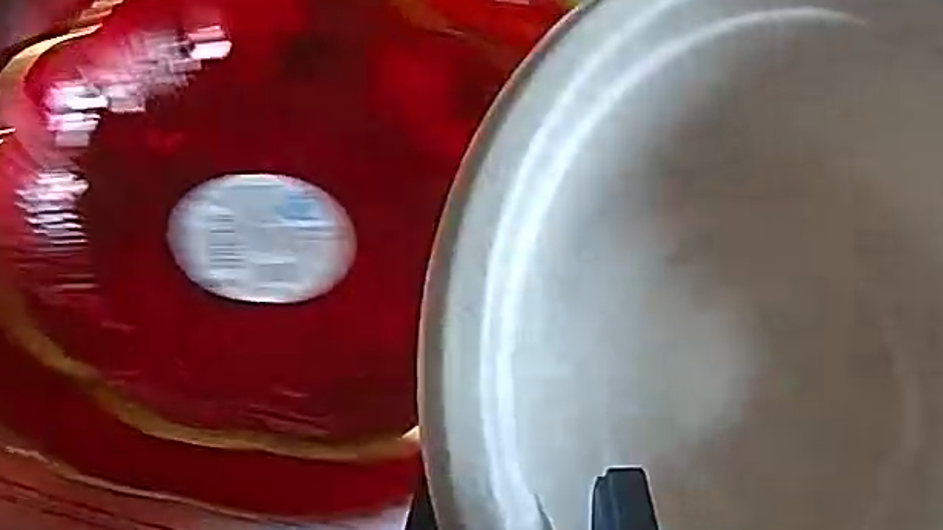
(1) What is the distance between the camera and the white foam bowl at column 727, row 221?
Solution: Around 15.2 centimeters
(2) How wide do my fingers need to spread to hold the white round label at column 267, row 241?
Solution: Around 5.0 centimeters
